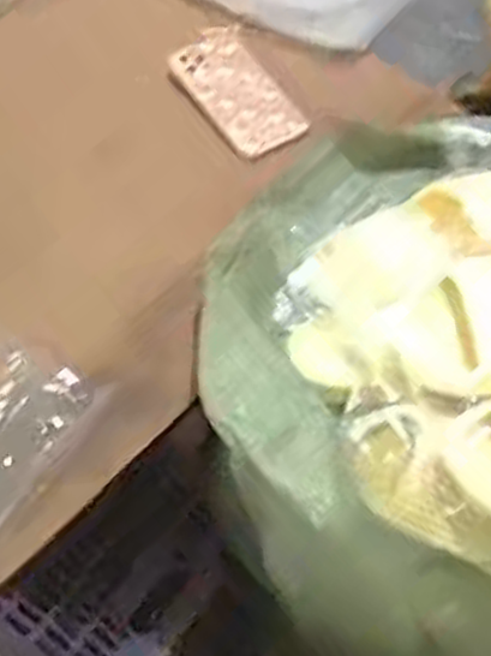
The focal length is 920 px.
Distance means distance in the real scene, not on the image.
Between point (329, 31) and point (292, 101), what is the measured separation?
0.275ft

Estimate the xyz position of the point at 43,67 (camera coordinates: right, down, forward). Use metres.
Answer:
(-0.214, -0.276, 0.959)

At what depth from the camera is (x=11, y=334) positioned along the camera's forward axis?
0.844 m

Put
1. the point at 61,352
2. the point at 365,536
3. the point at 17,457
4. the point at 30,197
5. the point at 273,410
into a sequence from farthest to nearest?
1. the point at 30,197
2. the point at 61,352
3. the point at 17,457
4. the point at 273,410
5. the point at 365,536

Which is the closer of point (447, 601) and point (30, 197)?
point (447, 601)

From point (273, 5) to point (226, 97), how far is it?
118 mm

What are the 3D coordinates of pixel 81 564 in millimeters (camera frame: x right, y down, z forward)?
(-218, 311, 1231)

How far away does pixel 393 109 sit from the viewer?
0.909 metres

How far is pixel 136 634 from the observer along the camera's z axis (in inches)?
48.25

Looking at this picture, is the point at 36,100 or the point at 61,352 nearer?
the point at 61,352

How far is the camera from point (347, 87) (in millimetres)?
916

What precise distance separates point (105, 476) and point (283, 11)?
50.7cm

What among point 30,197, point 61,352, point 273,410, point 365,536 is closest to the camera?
point 365,536

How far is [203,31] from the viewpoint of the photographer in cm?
93.4

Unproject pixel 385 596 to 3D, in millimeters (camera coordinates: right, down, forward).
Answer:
(95, 180, 632)

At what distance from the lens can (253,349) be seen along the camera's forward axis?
0.672 meters

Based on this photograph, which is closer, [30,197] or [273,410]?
[273,410]

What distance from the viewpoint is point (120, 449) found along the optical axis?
2.424 ft

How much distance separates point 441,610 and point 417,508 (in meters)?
0.071

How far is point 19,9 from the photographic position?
967 millimetres

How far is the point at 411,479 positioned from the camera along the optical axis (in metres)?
0.647

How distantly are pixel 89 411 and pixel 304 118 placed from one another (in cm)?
37.0

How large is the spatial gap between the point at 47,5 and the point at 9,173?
0.206 meters
